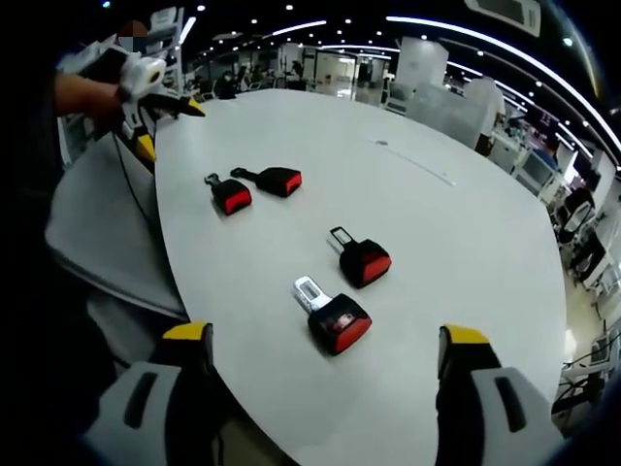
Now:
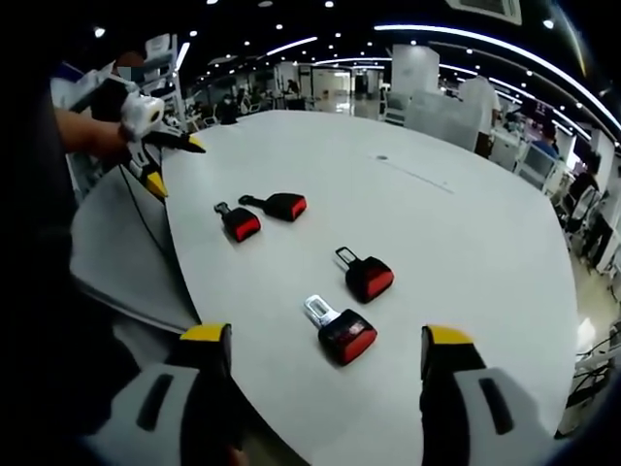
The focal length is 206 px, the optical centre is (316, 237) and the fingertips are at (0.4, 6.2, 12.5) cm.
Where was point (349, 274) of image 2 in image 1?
[344, 256]
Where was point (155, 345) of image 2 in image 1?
[131, 323]
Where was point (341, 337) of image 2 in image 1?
[334, 324]
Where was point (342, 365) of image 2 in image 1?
[332, 355]
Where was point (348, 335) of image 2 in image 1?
[342, 322]
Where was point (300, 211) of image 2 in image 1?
[294, 187]
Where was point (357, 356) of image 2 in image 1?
[350, 346]
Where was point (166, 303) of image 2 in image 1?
[146, 278]
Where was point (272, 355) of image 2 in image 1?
[257, 340]
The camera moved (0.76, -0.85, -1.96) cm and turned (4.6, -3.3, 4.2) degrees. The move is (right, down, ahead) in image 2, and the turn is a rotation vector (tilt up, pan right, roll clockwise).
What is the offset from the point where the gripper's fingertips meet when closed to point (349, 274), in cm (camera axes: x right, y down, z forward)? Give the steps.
In image 1: (344, 256)
Lens distortion: too large to triangulate
Estimated depth: about 25.4 cm
Right of the camera = (x - centre x) * depth / focal length = (349 - 316) * 25.4 / 206 = 4.1 cm
Down from the camera = (y - centre y) * depth / focal length = (274 - 237) * 25.4 / 206 = 4.6 cm
From the fingertips = (right, down, depth) - fingertips = (4.1, 4.6, 25.4) - (0.4, 6.2, 12.5) = (3.7, -1.6, 12.9) cm
Is that point where the fingertips would close? no
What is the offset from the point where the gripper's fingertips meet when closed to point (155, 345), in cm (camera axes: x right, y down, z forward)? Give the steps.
In image 1: (131, 323)
Lens distortion: too large to triangulate
Estimated depth: about 16.5 cm
Right of the camera: about -19.5 cm
Down from the camera: about 13.0 cm
From the fingertips = (right, down, depth) - fingertips = (-19.5, 13.0, 16.5) - (0.4, 6.2, 12.5) = (-19.9, 6.8, 4.0) cm
Is that point where the fingertips would close? no
